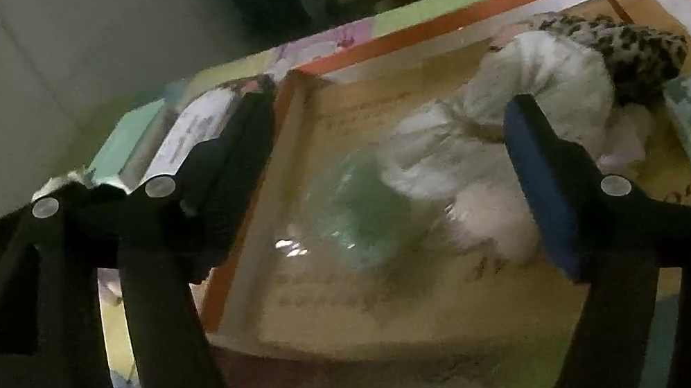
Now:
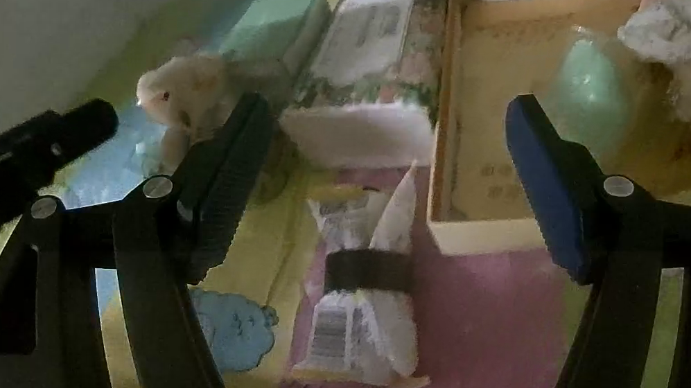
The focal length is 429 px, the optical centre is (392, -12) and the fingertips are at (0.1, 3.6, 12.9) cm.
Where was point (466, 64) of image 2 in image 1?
[299, 162]
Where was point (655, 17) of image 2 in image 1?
[422, 124]
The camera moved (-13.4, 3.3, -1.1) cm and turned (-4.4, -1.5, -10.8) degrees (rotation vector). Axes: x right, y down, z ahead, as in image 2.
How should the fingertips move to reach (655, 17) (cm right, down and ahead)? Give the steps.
Same point in image 1: (422, 124)
Lens distortion: too large to triangulate
Depth by eye ~ 20.2 cm
Right of the camera ~ 14.4 cm
Down from the camera ~ 1.6 cm
From the fingertips = (right, down, depth) - fingertips = (14.4, 1.6, 20.2) - (0.1, 3.6, 12.9) = (14.3, -2.0, 7.3) cm
Between the fingers? no
